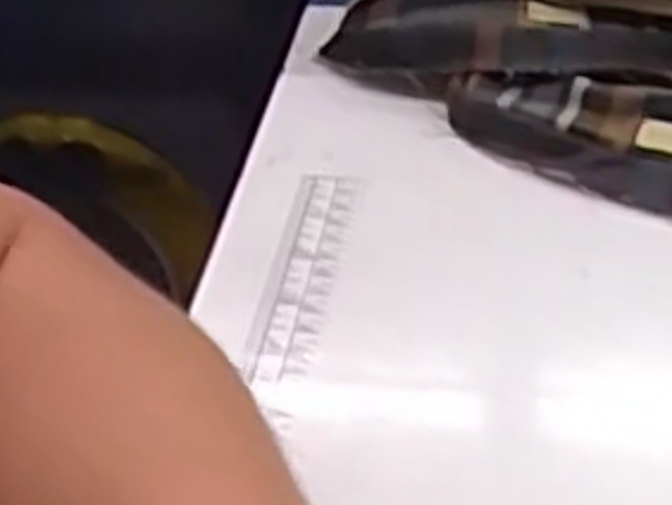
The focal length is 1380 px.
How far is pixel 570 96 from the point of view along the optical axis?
55.0 centimetres

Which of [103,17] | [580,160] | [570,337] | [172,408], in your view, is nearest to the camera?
[172,408]

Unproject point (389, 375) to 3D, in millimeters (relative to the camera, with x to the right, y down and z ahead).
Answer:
(18, 41, 468)

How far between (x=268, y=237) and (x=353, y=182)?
1.83 inches

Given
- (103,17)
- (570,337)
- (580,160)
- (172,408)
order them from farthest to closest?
(103,17), (580,160), (570,337), (172,408)

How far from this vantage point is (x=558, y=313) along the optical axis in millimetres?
475

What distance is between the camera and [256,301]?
0.482 metres

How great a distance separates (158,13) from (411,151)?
1.268 ft

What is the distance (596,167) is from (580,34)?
68mm

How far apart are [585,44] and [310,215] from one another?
0.453 feet

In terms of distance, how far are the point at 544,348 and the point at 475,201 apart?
0.071 m

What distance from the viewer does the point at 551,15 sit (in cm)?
57.1

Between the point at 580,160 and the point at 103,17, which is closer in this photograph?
the point at 580,160

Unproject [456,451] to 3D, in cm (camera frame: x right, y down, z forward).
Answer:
(4.0, 6.7, 46.5)

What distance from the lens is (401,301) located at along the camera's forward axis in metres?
0.480

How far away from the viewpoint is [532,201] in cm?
51.3

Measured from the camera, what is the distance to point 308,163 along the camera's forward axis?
0.543 m

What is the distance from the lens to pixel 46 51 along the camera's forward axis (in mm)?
951

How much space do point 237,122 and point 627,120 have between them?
0.489 m

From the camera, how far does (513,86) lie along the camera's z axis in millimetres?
551

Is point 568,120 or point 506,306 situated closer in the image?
point 506,306

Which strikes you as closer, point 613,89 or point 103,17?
point 613,89

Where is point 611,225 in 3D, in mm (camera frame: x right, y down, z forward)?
(101, -10, 501)
